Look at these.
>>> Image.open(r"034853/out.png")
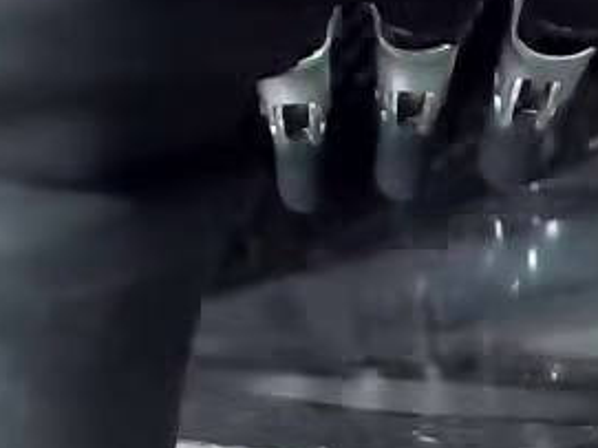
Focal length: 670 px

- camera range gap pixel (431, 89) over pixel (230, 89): 63 mm
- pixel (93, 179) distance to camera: 48 mm
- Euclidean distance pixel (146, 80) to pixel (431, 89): 82 mm
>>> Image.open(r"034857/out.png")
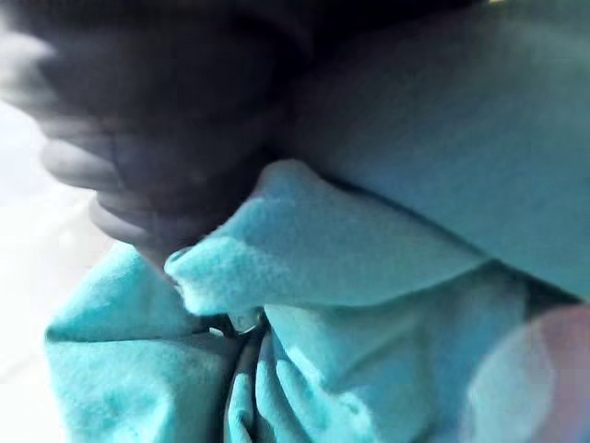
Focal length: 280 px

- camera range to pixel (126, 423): 73 mm
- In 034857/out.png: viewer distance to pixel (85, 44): 37 mm
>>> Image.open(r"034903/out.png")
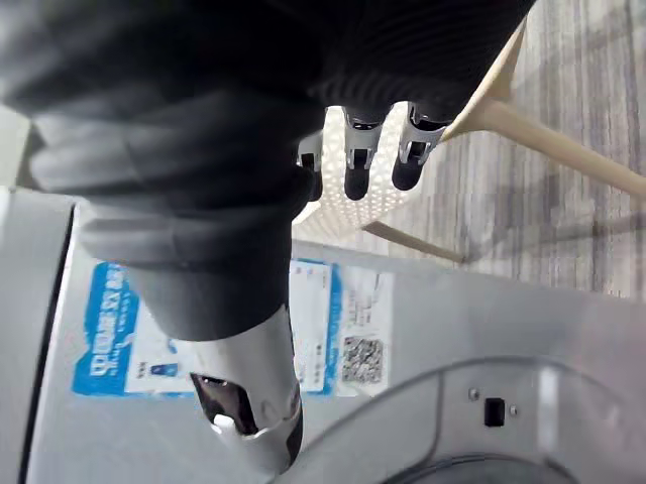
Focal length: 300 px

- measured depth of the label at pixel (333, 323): 170 mm
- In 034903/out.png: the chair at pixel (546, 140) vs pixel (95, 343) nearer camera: Pixel (95, 343)
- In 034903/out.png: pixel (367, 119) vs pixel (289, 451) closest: Pixel (289, 451)
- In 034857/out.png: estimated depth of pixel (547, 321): 55 mm
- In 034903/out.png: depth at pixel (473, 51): 67 mm
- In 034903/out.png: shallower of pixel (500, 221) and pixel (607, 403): Pixel (607, 403)
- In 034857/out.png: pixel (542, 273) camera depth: 51 mm
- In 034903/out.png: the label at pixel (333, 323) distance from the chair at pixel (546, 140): 343 mm
